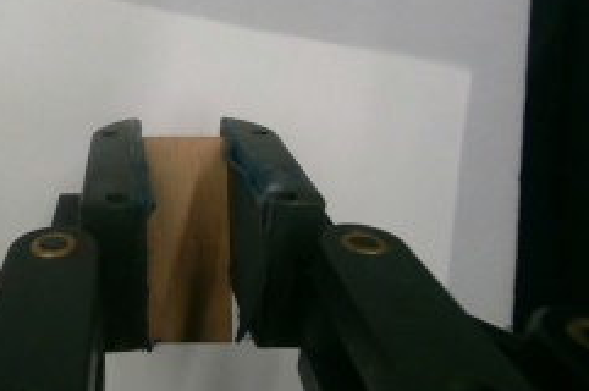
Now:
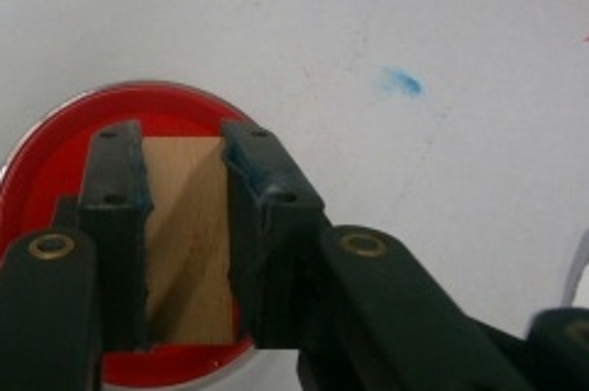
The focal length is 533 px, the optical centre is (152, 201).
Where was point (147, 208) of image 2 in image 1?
on the gripper
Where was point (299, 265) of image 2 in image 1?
on the gripper
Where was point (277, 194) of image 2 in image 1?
on the gripper
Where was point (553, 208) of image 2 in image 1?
out of view
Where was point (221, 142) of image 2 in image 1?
on the gripper
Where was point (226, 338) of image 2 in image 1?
on the gripper
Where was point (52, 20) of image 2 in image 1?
out of view
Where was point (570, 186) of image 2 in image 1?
out of view
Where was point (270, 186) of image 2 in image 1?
on the gripper
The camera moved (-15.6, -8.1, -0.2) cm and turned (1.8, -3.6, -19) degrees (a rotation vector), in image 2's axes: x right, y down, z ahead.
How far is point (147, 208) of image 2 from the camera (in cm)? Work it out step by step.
In image 1: it moves with the camera, so can't triangulate
Depth ≈ 8.1 cm
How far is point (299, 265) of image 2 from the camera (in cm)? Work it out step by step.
In image 1: it moves with the camera, so can't triangulate
Depth ≈ 8.4 cm
